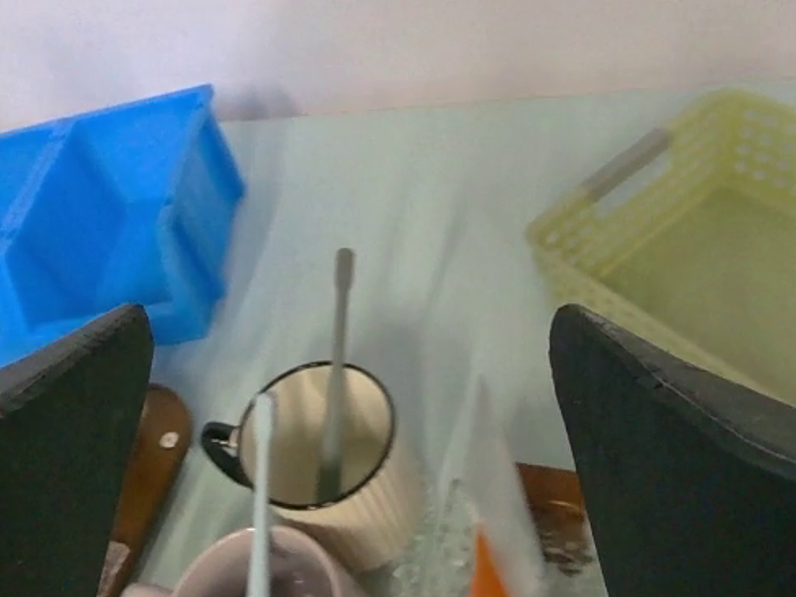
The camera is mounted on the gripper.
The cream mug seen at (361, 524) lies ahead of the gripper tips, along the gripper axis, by 3.3 centimetres.
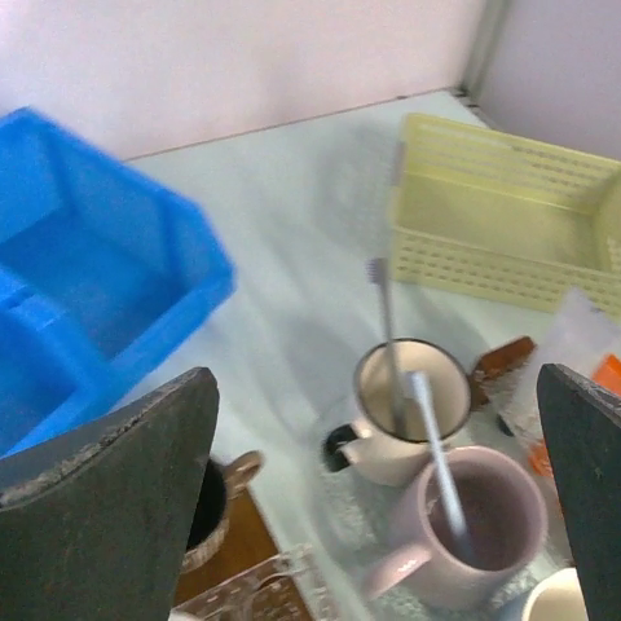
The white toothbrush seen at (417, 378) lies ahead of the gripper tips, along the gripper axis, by 12.9 centimetres.
